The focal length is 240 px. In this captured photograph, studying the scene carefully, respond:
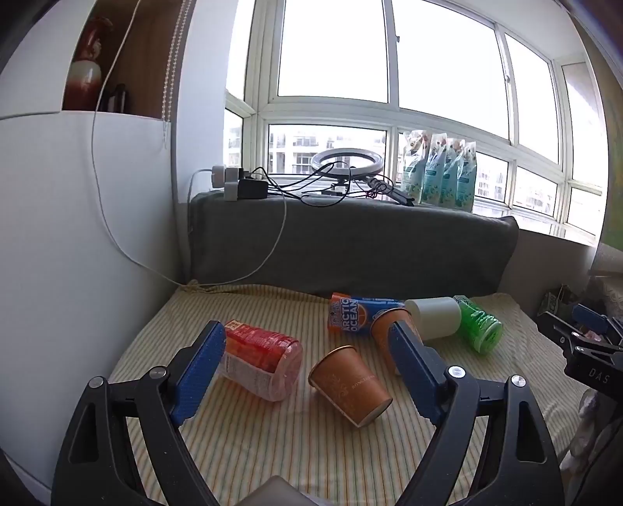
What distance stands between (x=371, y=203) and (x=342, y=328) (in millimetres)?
262

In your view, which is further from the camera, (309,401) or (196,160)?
(196,160)

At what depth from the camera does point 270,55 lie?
3.060 ft

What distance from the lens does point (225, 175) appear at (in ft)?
1.597

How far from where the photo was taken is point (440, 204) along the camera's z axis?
0.653 m

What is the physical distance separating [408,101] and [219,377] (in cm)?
144.4

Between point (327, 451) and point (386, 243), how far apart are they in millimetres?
410

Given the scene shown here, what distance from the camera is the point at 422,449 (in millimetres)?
180

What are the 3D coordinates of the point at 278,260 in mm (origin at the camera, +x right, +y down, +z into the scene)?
(-60, 4, 507)

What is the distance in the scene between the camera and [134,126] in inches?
12.22

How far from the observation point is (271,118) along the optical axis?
1085 mm

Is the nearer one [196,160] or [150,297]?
[150,297]

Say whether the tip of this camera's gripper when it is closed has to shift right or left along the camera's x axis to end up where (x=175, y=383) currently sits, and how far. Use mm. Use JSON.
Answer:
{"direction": "left", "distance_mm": 46}

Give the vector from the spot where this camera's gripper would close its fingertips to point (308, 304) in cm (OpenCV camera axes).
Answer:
(0.2, 5.8, 34.2)

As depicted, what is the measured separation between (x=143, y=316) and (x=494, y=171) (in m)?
1.830

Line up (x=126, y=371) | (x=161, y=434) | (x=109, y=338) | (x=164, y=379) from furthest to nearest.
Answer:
(x=109, y=338) > (x=126, y=371) > (x=164, y=379) > (x=161, y=434)

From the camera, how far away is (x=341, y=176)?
688 millimetres

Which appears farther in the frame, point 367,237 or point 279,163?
point 279,163

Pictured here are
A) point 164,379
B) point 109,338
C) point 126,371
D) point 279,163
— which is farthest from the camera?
point 279,163

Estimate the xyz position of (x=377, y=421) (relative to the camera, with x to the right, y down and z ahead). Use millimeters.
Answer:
(84, 194, 228)

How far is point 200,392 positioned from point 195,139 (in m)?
0.641

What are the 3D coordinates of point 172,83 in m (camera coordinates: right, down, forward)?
(-0.305, -0.396, 0.369)

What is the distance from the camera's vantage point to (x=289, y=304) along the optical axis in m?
0.469

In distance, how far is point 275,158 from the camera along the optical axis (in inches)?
47.58

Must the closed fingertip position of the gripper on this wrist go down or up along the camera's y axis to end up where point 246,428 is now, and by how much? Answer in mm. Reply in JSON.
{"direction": "down", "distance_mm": 158}

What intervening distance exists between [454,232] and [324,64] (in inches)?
44.37

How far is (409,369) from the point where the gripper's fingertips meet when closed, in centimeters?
6.4
